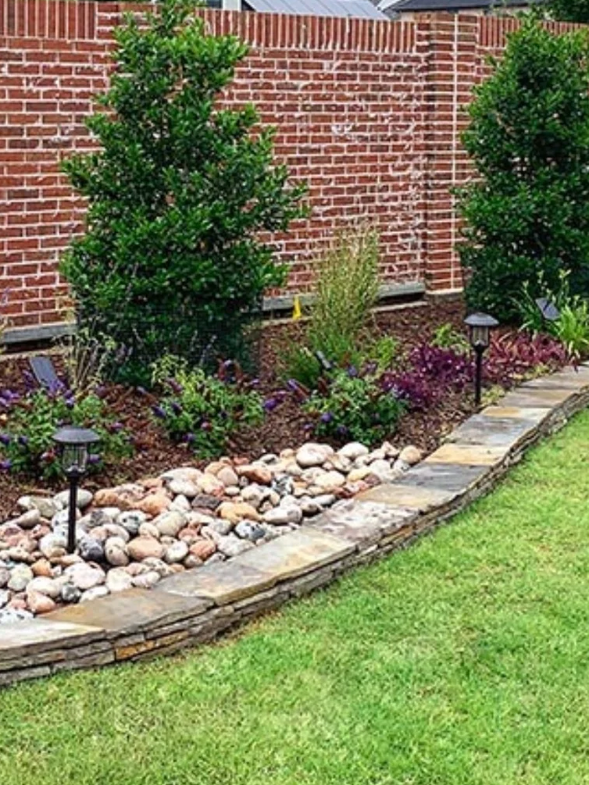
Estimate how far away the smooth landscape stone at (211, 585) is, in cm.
414.5
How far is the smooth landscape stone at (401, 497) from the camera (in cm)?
502.3
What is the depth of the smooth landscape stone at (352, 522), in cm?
474.6
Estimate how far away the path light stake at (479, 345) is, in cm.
623.0
